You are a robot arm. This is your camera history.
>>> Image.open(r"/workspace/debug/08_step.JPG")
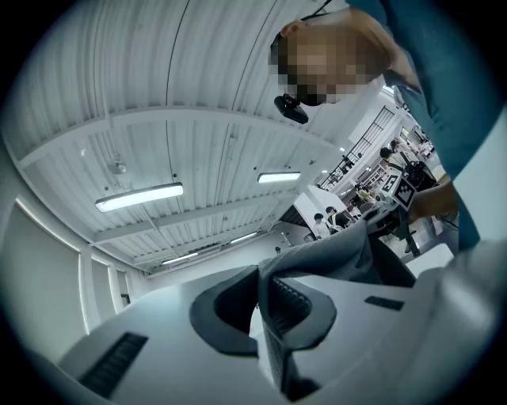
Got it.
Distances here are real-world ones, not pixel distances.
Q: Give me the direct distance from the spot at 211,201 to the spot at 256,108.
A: Roughly 1.85 m.
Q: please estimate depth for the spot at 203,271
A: 3.88 m, roughly.
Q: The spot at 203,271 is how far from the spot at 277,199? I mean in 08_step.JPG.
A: ~3.74 m
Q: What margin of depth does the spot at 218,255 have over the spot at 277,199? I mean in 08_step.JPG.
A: Close to 0.85 m.
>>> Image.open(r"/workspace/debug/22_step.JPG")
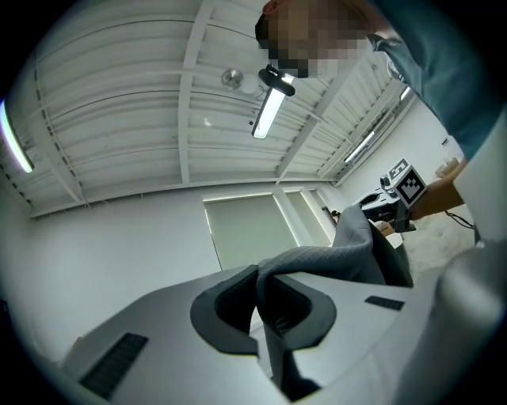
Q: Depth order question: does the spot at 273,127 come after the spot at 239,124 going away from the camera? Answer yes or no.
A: Yes
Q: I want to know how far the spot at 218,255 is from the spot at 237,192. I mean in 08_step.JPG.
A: 3.10 m
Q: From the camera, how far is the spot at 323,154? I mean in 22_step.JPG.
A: Looks like 2.80 m.
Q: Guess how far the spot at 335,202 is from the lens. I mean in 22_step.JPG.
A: It's roughly 3.35 m from the lens.
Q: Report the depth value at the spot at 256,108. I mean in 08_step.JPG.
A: The spot at 256,108 sits about 1.27 m away.
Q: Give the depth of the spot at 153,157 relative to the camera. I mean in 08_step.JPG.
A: Its depth is about 1.12 m.
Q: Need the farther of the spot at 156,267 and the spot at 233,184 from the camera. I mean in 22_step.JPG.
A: The spot at 233,184.
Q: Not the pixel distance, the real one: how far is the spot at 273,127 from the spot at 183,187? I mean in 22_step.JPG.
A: The distance is about 1.71 m.
